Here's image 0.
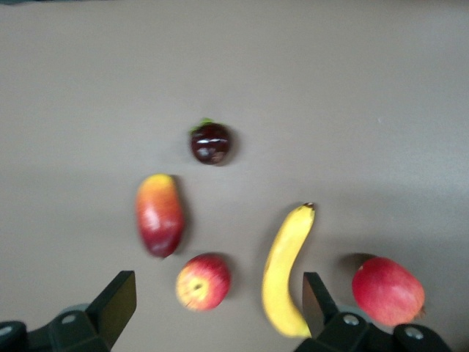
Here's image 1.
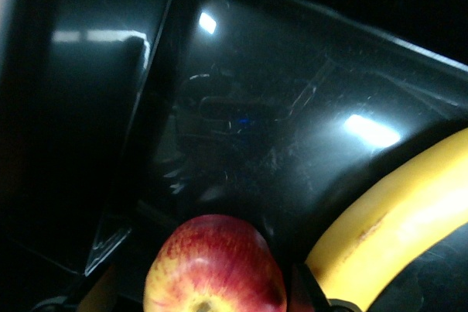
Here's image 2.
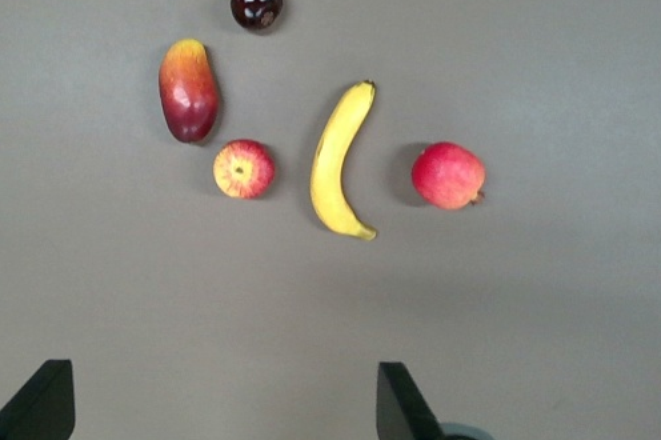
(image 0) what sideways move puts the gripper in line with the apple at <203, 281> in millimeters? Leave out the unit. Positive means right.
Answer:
-34
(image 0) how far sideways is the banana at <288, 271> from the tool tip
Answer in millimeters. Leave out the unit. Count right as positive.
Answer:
+79
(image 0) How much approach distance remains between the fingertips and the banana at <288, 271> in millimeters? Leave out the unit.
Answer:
209
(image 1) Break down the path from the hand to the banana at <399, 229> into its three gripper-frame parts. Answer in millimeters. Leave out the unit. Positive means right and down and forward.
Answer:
+98, -35, -13
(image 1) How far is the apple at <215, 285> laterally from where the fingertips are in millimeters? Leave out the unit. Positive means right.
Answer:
+7
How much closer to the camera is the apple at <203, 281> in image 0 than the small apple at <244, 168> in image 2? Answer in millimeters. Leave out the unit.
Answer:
220
